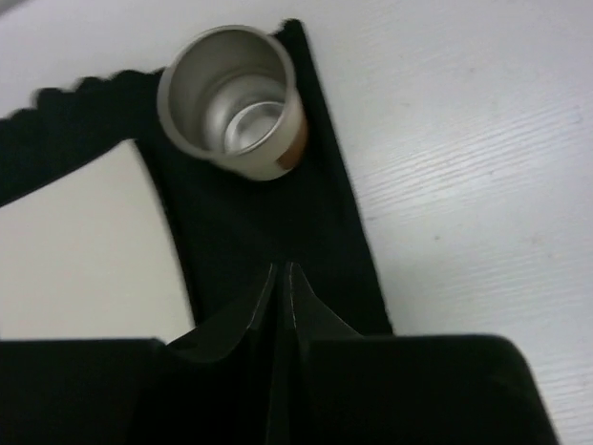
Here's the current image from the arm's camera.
measured depth of the spot at pixel 65,262: 31.5 cm
measured distance the cup near 231,101 to the mat near 274,230: 9.6 cm
Distance (the spot at pixel 260,279, the spot at pixel 410,155): 18.1 cm
